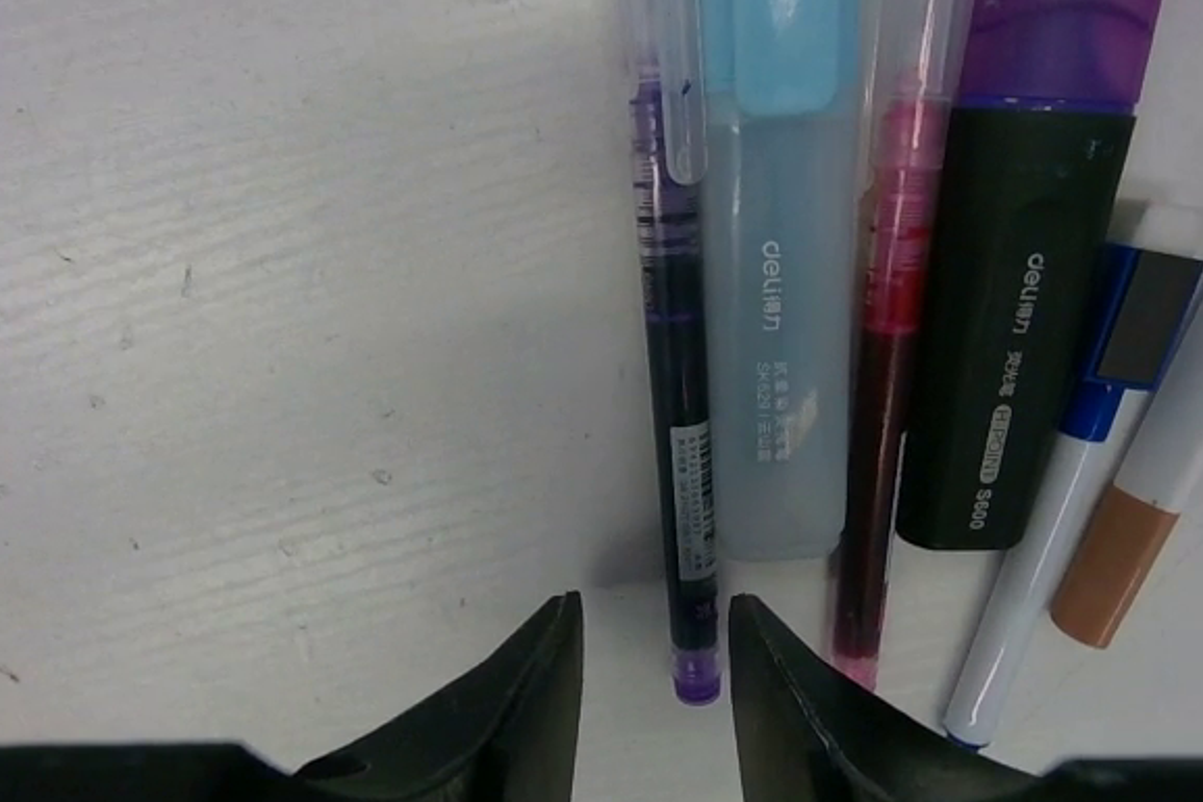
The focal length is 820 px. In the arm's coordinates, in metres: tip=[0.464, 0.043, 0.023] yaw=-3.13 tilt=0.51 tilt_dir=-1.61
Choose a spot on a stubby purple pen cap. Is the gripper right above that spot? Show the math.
Stubby purple pen cap: at (1064, 30)
Going straight down, the gripper lands at: (653, 553)
Offset right in the image ~ 0.058 m
Offset up in the image ~ 0.088 m
Image right, in the arm's axes = (cos(yaw), sin(yaw)) = (cos(-3.13), sin(-3.13)) = (-1.000, -0.012)
Image up, in the arm's axes = (-sin(yaw), cos(yaw)) = (0.012, -1.000)
Move = offset right * image right + offset up * image up = 0.058 * (-1.000, -0.012) + 0.088 * (0.012, -1.000) = (-0.057, -0.089) m
Goal = tip + move = (0.464, 0.043) + (-0.057, -0.089) = (0.407, -0.046) m
Distance to move = sqrt((-0.057)**2 + (-0.089)**2) = 0.106 m
Lined up (within 0.02 m)? 0.106 >= 0.02, so no
